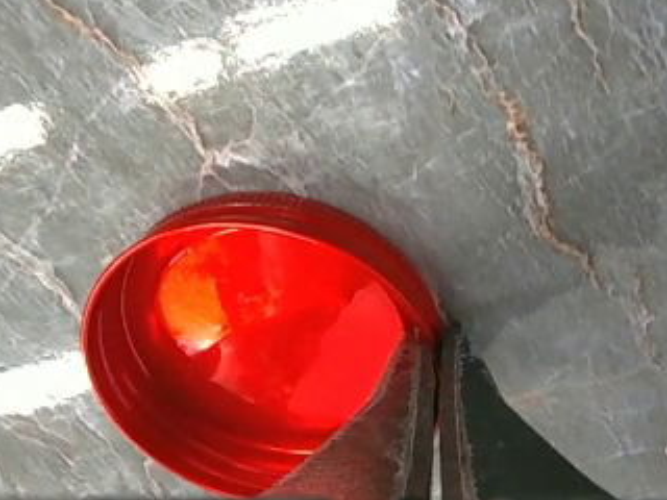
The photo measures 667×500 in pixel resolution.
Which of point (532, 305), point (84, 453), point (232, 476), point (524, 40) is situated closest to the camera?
point (524, 40)

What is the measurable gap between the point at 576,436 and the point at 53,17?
0.118 meters

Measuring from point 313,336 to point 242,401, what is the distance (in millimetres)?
22

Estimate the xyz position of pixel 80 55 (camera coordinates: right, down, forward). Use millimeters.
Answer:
(-40, -31, 135)

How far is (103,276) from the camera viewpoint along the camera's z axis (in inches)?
5.86

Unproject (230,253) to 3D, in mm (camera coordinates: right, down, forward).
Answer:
(-18, 1, 148)

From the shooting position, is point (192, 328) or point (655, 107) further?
point (192, 328)

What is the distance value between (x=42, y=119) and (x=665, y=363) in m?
0.116

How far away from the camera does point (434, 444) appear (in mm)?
104

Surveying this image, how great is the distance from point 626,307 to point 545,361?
19mm

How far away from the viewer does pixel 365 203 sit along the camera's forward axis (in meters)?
0.138

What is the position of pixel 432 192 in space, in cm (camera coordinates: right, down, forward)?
(1.6, -0.9, 13.4)

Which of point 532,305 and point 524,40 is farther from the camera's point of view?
point 532,305

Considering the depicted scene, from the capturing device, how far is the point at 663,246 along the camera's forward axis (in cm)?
12.9

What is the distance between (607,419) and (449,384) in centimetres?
5.2

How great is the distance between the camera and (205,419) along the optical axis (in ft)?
0.549

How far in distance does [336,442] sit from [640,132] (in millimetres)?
66

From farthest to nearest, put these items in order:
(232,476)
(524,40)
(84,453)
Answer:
(84,453), (232,476), (524,40)

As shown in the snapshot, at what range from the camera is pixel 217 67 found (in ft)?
0.429

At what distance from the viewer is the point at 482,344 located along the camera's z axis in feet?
0.487

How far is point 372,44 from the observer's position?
12.3cm

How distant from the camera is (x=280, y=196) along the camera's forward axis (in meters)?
0.140

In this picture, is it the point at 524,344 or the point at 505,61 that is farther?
the point at 524,344
